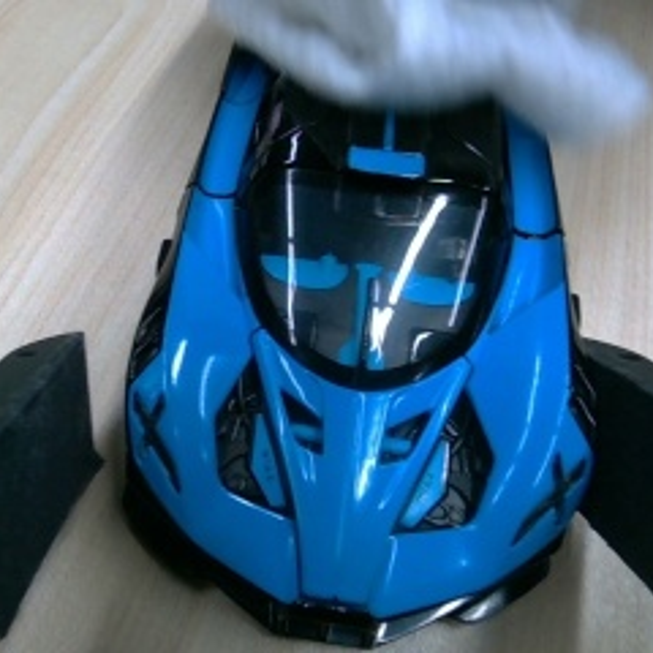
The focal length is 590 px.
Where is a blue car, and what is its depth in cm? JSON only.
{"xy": [363, 417], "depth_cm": 7.5}
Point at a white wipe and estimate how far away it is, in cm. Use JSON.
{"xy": [382, 53], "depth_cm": 8.3}
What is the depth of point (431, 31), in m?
0.081
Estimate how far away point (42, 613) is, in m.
0.091
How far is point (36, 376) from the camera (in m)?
0.072
